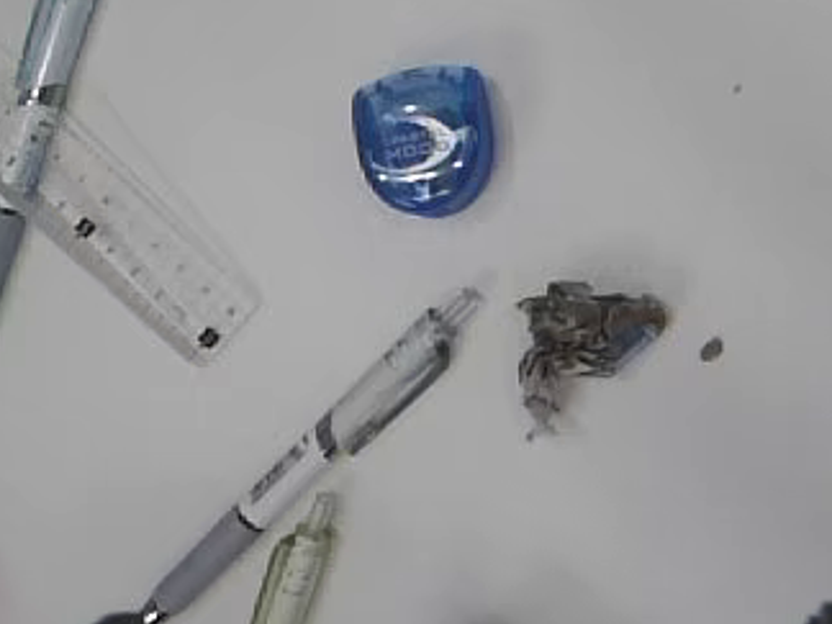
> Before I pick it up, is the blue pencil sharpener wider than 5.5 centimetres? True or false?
False
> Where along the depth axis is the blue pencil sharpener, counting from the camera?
34.1 centimetres
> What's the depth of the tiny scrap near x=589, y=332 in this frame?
33.4 centimetres
